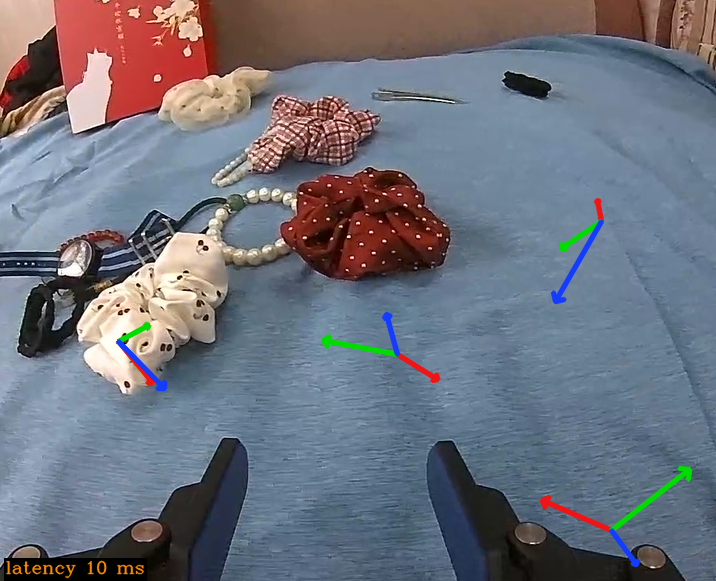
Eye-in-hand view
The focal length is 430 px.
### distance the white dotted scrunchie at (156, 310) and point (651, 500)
about 230 mm

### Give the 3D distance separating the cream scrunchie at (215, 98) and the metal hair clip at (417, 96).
about 208 mm

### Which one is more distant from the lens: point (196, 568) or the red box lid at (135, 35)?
the red box lid at (135, 35)

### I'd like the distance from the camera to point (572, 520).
about 124 mm

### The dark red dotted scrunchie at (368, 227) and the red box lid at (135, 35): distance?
about 481 mm

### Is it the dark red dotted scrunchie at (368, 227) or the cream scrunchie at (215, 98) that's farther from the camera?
the cream scrunchie

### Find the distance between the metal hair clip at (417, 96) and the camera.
about 371 mm

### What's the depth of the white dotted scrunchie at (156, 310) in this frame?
about 187 mm

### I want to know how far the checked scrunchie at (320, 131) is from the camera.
about 285 mm

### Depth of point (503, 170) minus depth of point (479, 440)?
about 121 mm

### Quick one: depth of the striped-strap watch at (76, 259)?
about 264 mm

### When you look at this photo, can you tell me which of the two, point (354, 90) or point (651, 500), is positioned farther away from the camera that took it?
point (354, 90)

